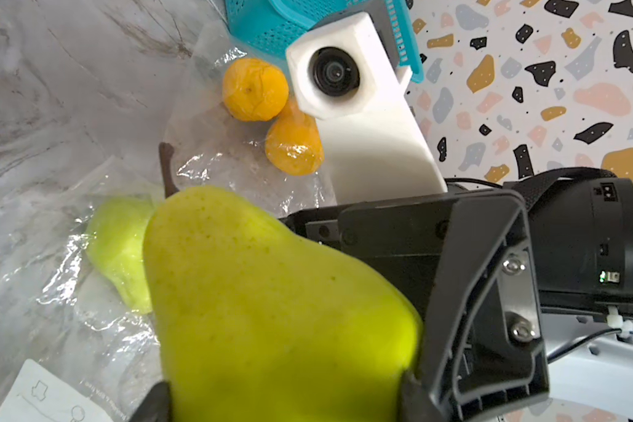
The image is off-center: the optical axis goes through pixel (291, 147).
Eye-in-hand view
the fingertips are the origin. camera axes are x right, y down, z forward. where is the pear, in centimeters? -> [-0.2, -1.4, -0.4]
